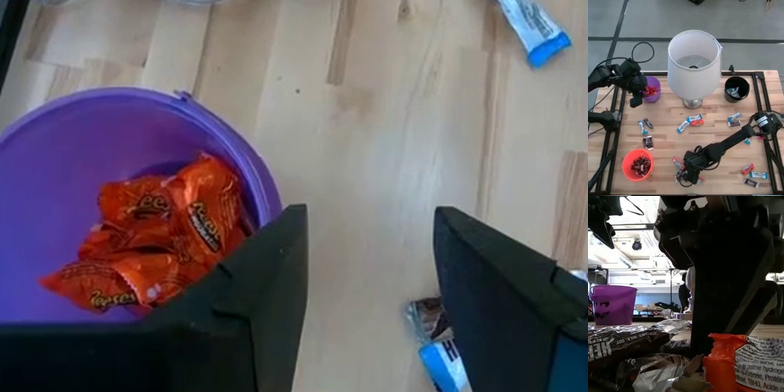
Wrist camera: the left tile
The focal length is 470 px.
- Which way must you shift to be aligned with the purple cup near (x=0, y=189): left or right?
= left
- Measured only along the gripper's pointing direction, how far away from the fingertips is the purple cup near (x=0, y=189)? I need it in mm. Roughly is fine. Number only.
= 106
